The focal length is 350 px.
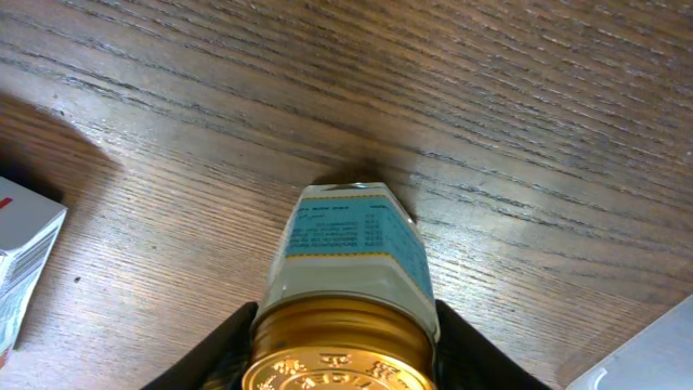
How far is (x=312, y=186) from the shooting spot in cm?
10.1

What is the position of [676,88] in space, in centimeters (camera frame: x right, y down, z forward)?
(7.7, -2.5, 8.1)

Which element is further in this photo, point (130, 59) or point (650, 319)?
point (650, 319)

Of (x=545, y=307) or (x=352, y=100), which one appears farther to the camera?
(x=545, y=307)

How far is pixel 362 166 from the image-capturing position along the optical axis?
9.8 centimetres

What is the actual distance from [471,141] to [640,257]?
0.072 meters

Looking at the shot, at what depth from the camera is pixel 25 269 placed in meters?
0.108

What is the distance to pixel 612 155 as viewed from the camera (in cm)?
9.2

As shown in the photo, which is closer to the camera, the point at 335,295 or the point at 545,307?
the point at 335,295

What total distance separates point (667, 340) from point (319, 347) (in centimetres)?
14.7

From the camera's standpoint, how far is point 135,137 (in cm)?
9.6

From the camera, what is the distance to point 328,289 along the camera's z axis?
0.069 meters

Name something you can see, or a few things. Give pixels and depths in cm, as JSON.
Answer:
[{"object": "white box", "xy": [22, 260], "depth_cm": 10.1}]

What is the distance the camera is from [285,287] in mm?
71

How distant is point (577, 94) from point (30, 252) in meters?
0.155

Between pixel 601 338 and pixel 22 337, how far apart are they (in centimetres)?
24.7

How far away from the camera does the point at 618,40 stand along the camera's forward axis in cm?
7.6

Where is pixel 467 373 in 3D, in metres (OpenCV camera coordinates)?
(0.022, 0.033, 0.065)
